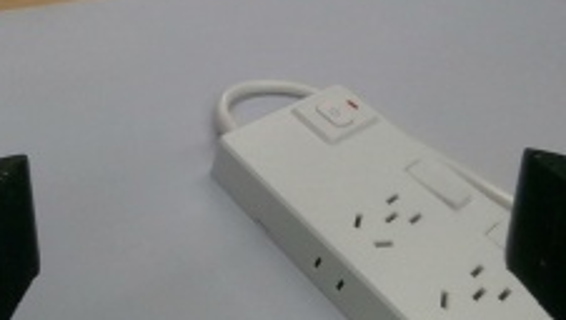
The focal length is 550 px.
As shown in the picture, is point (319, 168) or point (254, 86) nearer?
point (319, 168)

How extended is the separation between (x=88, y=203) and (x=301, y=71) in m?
0.16

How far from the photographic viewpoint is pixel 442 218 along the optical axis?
245mm

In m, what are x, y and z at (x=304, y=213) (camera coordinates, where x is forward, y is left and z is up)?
(0.228, -0.008, -0.022)

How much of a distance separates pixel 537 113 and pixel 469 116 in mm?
51

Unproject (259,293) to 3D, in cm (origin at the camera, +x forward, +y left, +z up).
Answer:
(22.4, 1.0, -5.5)

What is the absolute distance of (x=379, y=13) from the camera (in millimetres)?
416

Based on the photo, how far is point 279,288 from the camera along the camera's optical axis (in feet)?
0.75

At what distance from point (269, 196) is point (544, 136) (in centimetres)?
20.4

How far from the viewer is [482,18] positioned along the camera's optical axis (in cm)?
44.7

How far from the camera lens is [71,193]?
0.770 feet

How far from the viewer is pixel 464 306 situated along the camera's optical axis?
21.6 centimetres

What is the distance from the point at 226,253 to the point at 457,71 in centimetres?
22.9

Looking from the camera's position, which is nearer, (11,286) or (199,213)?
(11,286)

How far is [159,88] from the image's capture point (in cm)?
29.8

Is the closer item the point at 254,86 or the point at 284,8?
the point at 254,86

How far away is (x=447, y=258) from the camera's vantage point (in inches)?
9.06

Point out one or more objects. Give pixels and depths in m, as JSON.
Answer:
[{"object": "strip", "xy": [414, 271], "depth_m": 0.221}]
